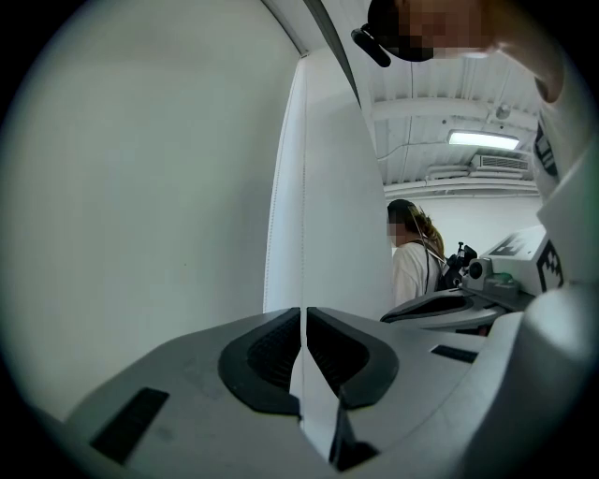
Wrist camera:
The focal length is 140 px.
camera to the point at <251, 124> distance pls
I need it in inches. around 7.8 inches
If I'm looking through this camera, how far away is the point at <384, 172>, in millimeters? around 2019 millimeters
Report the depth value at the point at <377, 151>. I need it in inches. around 63.3 inches
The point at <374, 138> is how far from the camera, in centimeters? around 127.9 centimeters
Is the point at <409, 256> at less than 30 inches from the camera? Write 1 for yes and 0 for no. 1
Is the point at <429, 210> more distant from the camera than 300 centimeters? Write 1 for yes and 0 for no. 0
